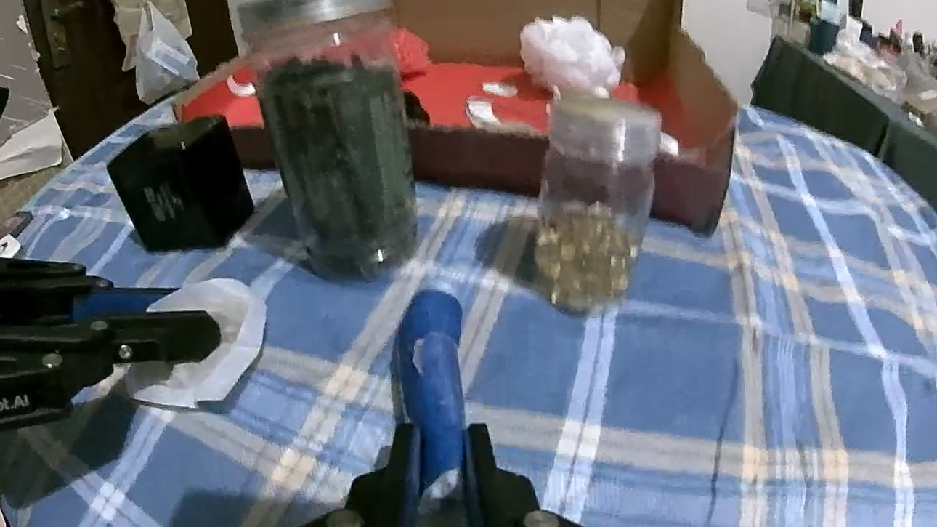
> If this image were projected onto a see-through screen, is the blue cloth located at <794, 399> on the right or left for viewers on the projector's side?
right
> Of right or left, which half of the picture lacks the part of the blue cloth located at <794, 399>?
left
